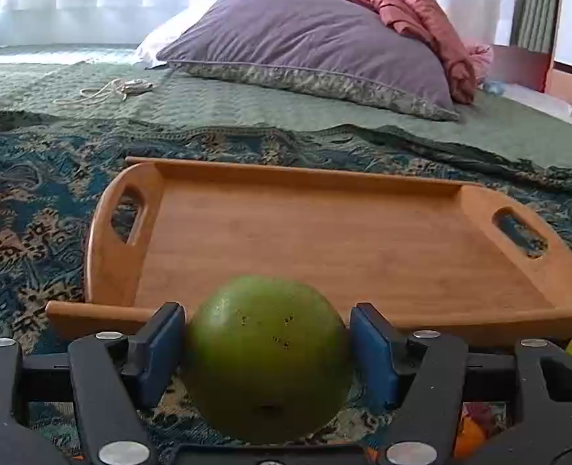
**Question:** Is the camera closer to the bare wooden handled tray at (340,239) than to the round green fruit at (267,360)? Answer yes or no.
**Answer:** No.

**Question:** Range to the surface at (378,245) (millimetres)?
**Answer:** 389

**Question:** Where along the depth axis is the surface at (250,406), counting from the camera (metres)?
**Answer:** 0.122

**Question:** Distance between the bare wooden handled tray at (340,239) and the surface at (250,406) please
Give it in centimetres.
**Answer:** 28.0

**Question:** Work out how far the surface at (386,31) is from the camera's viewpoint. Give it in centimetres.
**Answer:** 103.5

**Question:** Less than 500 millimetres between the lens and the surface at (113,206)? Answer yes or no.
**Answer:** Yes.

